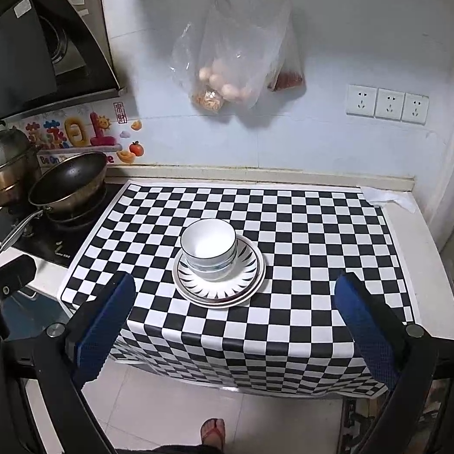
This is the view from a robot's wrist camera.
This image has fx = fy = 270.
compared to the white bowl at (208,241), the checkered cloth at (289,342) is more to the right in this shot.
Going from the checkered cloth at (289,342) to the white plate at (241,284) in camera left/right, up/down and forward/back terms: 9 centimetres left, 9 centimetres up and 9 centimetres forward.
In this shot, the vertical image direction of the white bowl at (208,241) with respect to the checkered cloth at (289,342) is up.
